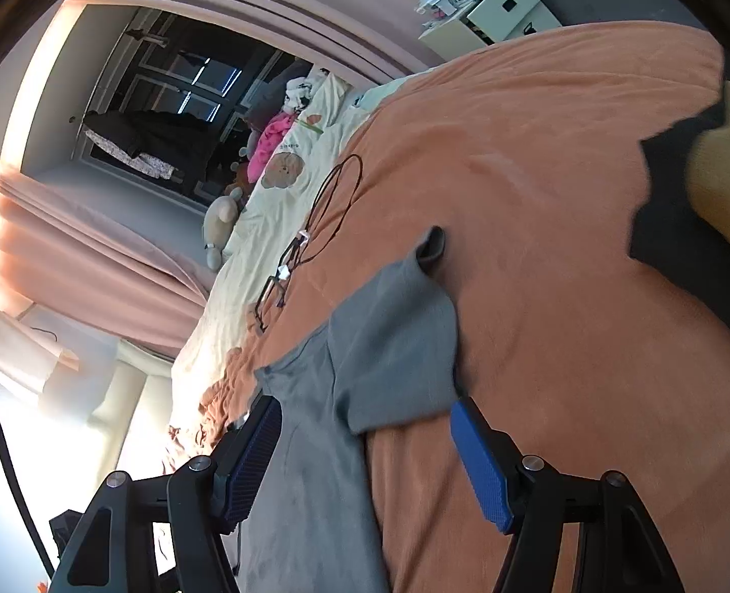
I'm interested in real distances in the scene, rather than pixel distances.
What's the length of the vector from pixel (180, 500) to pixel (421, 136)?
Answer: It comes to 36.3 centimeters.
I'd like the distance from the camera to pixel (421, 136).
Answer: Roughly 32.3 centimeters from the viewpoint.
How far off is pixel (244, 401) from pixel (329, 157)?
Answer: Somewhere around 65.0 centimeters.
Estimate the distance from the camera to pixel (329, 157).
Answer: Around 83.5 centimeters.
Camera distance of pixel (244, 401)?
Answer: Maybe 57.9 centimeters.
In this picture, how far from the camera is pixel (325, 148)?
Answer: Looks like 91.1 centimeters.
